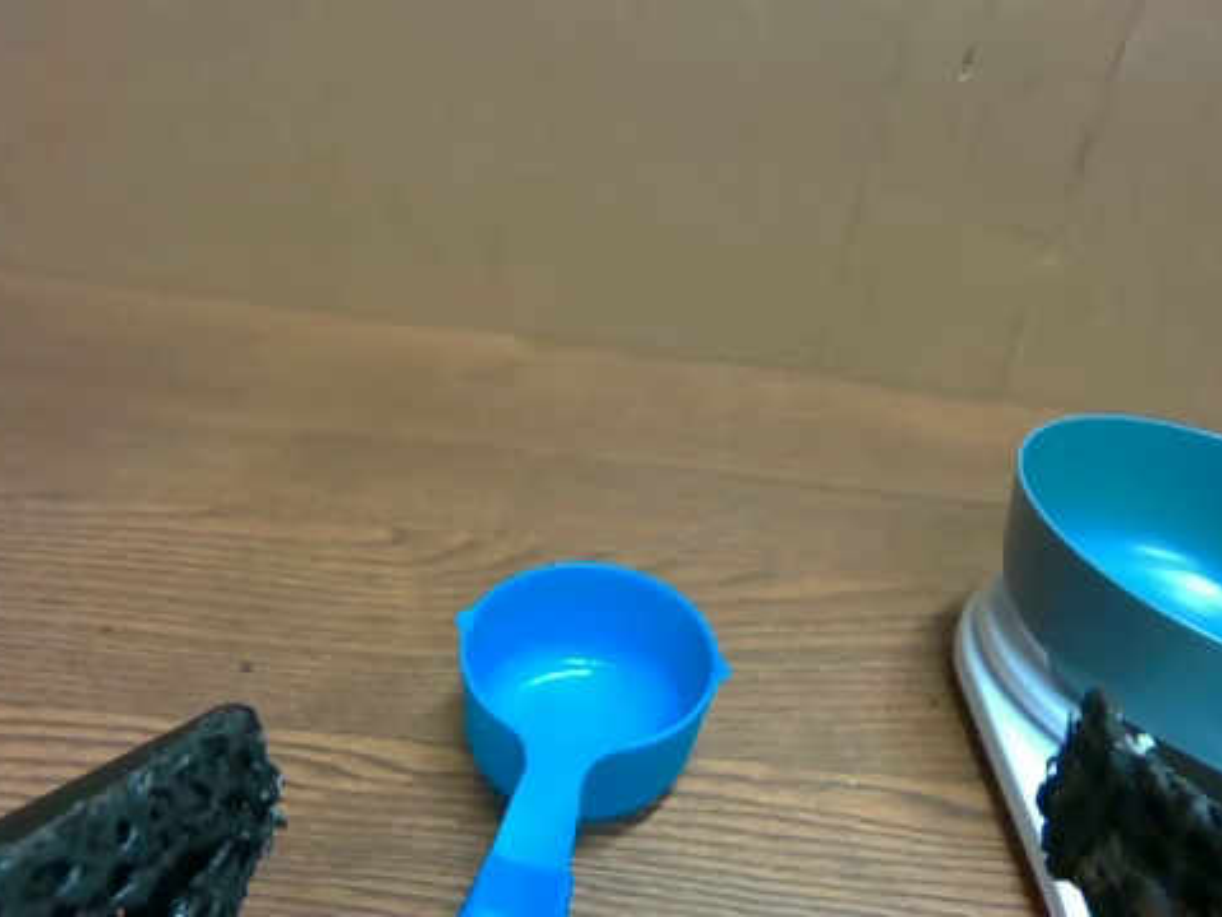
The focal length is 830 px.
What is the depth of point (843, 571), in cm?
41.9
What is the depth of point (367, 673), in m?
0.315
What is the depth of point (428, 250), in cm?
58.6
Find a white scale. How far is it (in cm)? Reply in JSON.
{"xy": [1019, 699], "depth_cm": 31.6}
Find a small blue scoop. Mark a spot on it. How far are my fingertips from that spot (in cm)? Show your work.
Where the fingertips would meet: pixel (672, 753), depth ≈ 9.5 cm
Small blue scoop: pixel (594, 671), depth ≈ 31.8 cm
Forward = object depth - fingertip depth = 31.8 - 9.5 = 22.3 cm
Right of the fingertips ≈ -3.2 cm
Down from the fingertips ≈ 4.7 cm
Total distance = sqrt(forward^2 + right^2 + down^2) = sqrt(22.3^2 + (-3.2)^2 + 4.7^2) = 23.0 cm
